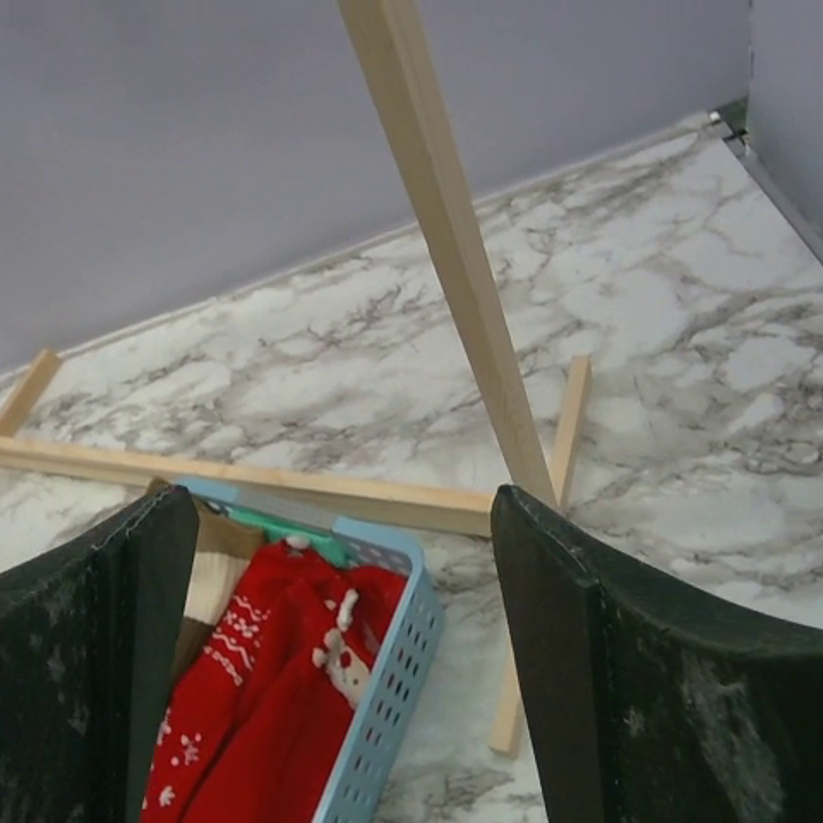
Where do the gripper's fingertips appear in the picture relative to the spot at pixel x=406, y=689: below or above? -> In the picture, the gripper's fingertips are above the spot at pixel x=406, y=689.
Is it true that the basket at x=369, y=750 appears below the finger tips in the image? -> Yes.
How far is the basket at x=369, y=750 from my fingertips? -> I'd put it at 257 millimeters.
